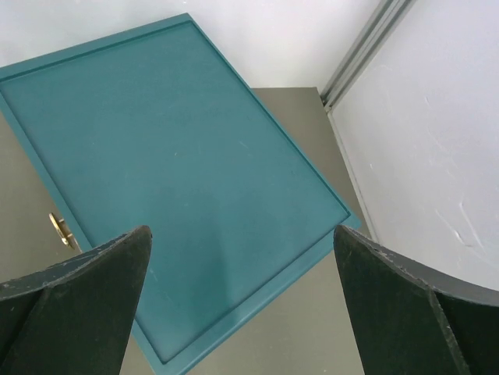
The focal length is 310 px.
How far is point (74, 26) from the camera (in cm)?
40.0
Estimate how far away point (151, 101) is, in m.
0.326
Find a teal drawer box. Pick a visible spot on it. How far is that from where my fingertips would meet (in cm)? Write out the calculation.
Where the fingertips would meet: pixel (241, 231), depth ≈ 14.9 cm
Teal drawer box: pixel (139, 128), depth ≈ 31.0 cm
Ahead = object depth - fingertip depth = 31.0 - 14.9 = 16.1 cm
Right of the fingertips ≈ -10.9 cm
Down from the fingertips ≈ -8.3 cm
Total distance = √(ahead² + right² + down²) = √(16.1² + (-10.9)² + (-8.3)²) = 21.1 cm
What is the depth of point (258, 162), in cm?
32.4
